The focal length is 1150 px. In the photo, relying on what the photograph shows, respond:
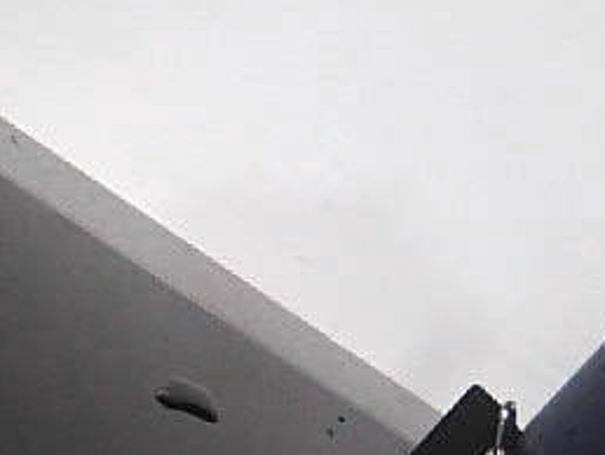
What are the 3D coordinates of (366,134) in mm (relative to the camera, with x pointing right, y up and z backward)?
(31, 45, -578)

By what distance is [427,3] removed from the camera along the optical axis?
562mm

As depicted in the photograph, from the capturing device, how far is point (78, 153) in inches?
22.09

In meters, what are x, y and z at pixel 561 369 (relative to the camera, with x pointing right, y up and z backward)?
(0.139, -0.077, -0.634)

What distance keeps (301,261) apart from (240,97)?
9.1cm

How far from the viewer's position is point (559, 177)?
1.963 feet

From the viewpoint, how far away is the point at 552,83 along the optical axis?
1.912 feet

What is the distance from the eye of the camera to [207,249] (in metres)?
0.586

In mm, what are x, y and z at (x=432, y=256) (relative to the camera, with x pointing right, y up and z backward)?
(67, -15, -603)

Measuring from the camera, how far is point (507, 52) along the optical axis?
575 millimetres

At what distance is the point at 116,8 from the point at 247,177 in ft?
0.339

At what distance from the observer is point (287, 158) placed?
0.576 m

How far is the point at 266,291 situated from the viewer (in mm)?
596

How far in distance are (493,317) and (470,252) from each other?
0.132 feet

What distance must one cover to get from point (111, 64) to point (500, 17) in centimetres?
18.6

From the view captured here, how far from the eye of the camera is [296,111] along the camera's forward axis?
56.9 cm

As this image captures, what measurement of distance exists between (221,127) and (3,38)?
4.39 inches
